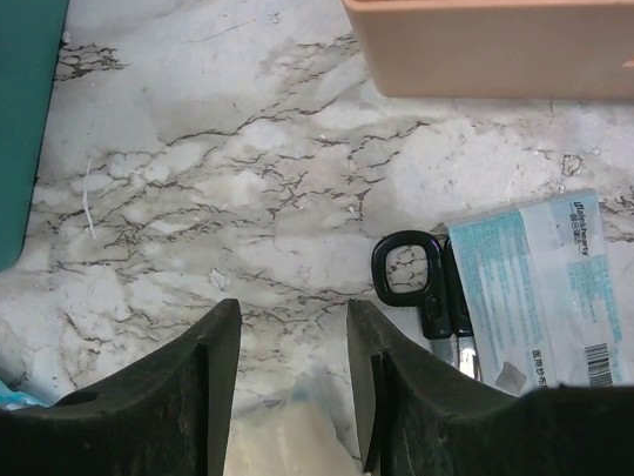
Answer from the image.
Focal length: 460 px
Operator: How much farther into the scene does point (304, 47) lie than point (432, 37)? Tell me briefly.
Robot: About 7.8 cm further away.
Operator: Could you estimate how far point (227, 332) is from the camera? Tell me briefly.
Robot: Looks like 12.0 cm.
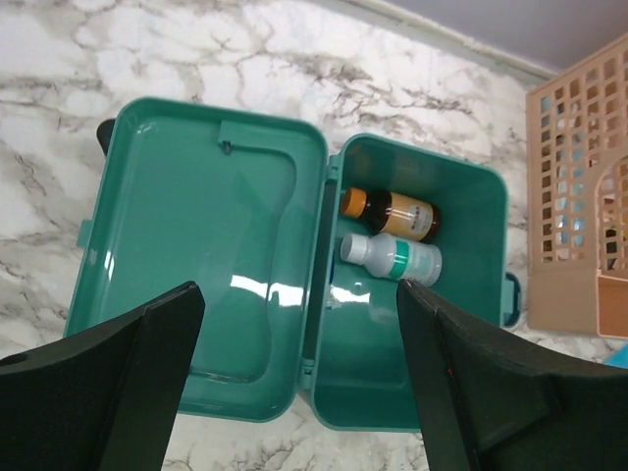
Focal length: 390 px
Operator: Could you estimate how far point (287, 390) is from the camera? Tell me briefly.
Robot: Looks like 26.1 cm.
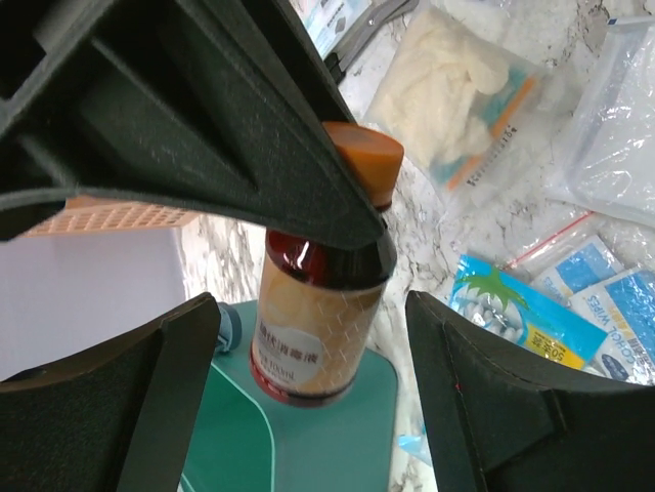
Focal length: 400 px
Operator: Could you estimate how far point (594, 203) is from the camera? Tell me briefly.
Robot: Looks like 19.9 cm.
